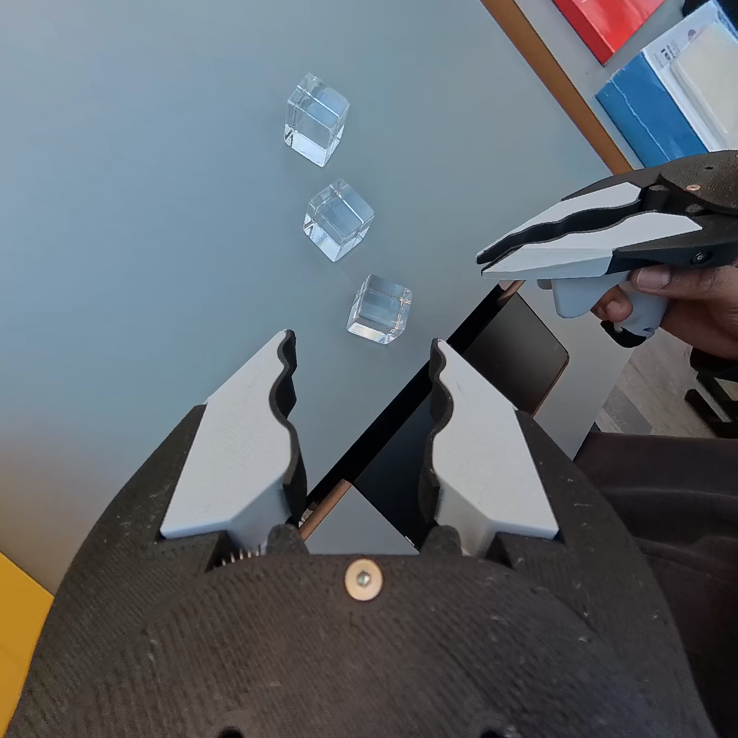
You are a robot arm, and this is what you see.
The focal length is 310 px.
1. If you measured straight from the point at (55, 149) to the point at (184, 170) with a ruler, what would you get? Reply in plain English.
Somewhere around 7.7 centimetres.
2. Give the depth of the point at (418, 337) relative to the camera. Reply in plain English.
The depth is 27.9 centimetres.
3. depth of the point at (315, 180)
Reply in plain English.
27.3 centimetres or so.
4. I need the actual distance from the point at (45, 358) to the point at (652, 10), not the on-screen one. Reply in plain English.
Close to 87.8 centimetres.
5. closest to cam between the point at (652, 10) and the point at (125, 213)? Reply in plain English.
The point at (125, 213) is closest.
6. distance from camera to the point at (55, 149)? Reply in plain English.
It's 21.2 centimetres away.
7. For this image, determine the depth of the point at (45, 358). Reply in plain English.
The depth is 19.0 centimetres.
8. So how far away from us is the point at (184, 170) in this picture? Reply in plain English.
Somewhere near 23.7 centimetres.
